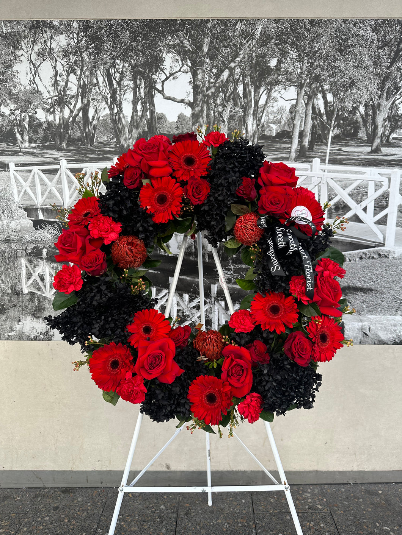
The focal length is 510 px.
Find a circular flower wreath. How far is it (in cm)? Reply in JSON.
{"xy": [247, 231], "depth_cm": 106.5}
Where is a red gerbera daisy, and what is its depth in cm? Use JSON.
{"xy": [324, 337], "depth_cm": 104.7}
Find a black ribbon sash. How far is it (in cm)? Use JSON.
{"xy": [289, 247], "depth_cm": 101.7}
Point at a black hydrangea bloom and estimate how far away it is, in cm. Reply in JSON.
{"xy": [100, 312], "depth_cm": 108.6}
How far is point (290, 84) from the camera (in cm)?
154.4
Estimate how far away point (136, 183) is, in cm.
108.7
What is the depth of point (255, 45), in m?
1.527
